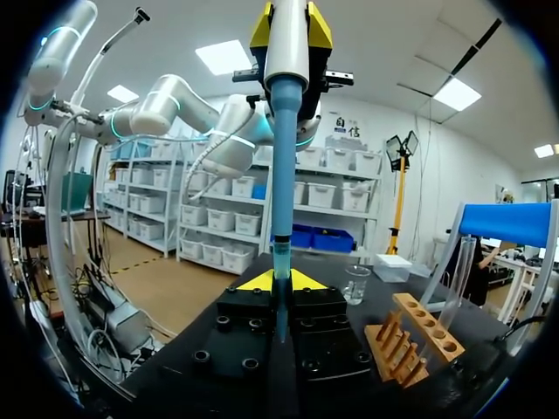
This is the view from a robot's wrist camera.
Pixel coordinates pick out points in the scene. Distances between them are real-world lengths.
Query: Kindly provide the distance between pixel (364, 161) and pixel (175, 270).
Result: About 2.493 meters.
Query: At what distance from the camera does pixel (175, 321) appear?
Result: About 0.991 meters.
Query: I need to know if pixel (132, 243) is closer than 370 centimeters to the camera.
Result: Yes.
